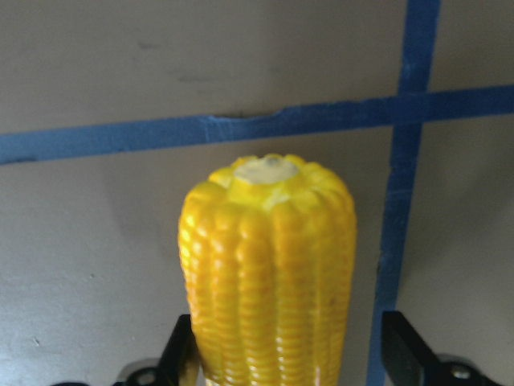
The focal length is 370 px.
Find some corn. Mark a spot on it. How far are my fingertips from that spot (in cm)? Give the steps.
Where the fingertips would meet: at (287, 327), depth: about 16.0 cm
Corn: at (268, 228), depth: about 9.2 cm
Forward = object depth - fingertip depth = 9.2 - 16.0 = -6.8 cm
Right of the fingertips: about -1.0 cm
Down from the fingertips: about -4.9 cm
Straight-line distance = sqrt(forward^2 + right^2 + down^2) = sqrt((-6.8)^2 + (-1.0)^2 + (-4.9)^2) = 8.4 cm
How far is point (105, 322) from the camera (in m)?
0.16
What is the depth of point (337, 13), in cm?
10.5
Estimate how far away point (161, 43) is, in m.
0.10
